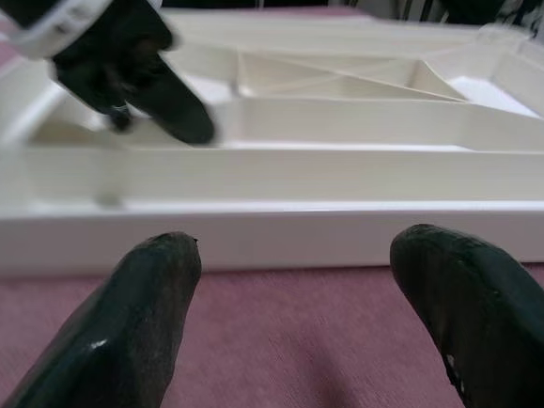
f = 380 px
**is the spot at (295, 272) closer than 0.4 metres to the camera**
yes

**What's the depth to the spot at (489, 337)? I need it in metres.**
Somewhere near 0.063 metres.

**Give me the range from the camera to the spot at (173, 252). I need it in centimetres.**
It's roughly 8.3 centimetres from the lens.

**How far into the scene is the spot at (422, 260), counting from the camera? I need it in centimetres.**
Roughly 8.7 centimetres.

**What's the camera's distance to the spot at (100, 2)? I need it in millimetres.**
Close to 159 millimetres.

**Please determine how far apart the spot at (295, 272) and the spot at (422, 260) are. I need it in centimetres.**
Somewhere around 9.5 centimetres.

